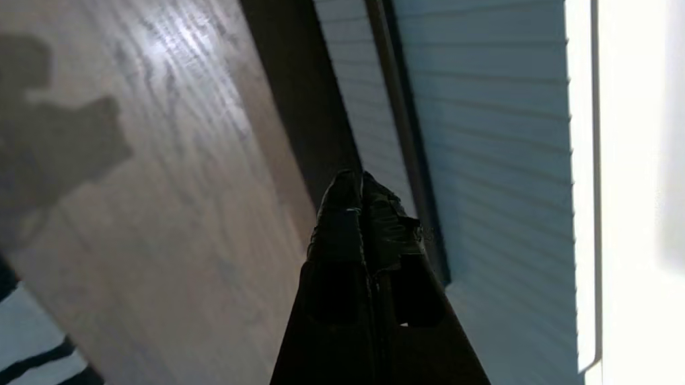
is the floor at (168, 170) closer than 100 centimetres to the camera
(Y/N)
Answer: Y.
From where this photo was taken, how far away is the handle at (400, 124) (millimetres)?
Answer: It's roughly 397 millimetres from the lens.
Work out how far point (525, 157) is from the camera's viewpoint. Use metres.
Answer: The camera is 0.300 metres from point (525, 157).
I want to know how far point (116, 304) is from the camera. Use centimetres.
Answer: 57.1 centimetres.
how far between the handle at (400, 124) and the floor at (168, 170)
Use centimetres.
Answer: They're about 32.6 centimetres apart.
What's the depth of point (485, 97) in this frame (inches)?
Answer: Roughly 12.1 inches.
